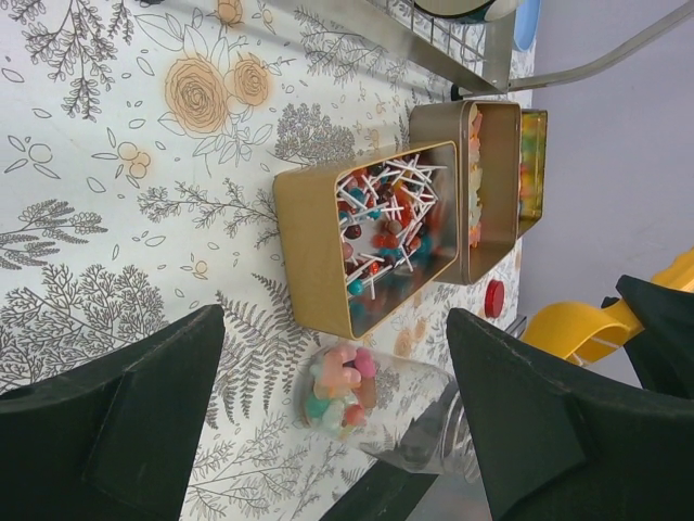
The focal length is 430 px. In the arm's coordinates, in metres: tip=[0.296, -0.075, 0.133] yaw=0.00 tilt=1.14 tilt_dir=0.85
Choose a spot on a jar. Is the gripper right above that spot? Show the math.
Jar: at (362, 402)
Going straight down, the gripper lands at: (150, 282)
Offset right in the image ≈ 0.124 m
Offset up in the image ≈ -0.097 m
Image right, in the arm's axes = (cos(yaw), sin(yaw)) = (cos(0.00), sin(0.00)) = (1.000, 0.000)
Image up, in the arm's axes = (-sin(yaw), cos(yaw)) = (0.000, 1.000)
Move = offset right · image right + offset up · image up = 0.124 · (1.000, 0.000) + (-0.097) · (0.000, 1.000) = (0.124, -0.097) m
Goal = tip + move = (0.296, -0.075) + (0.124, -0.097) = (0.420, -0.172) m
Length of the move = √(0.124² + (-0.097)²) = 0.157 m
Lined up (within 0.02 m)? 0.157 ≥ 0.02, so no
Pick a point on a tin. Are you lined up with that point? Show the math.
Tin: at (315, 261)
Going straight down, the gripper lands at: (150, 282)
Offset right in the image ≈ 0.097 m
Offset up in the image ≈ 0.004 m
Image right, in the arm's axes = (cos(yaw), sin(yaw)) = (cos(0.00), sin(0.00)) = (1.000, 0.000)
Image up, in the arm's axes = (-sin(yaw), cos(yaw)) = (0.000, 1.000)
Move = offset right · image right + offset up · image up = 0.097 · (1.000, 0.000) + 0.004 · (0.000, 1.000) = (0.097, 0.004) m
Goal = tip + move = (0.296, -0.075) + (0.097, 0.004) = (0.393, -0.071) m
Length of the move = √(0.097² + 0.004²) = 0.097 m
Lined up (within 0.02 m)? 0.097 ≥ 0.02, so no
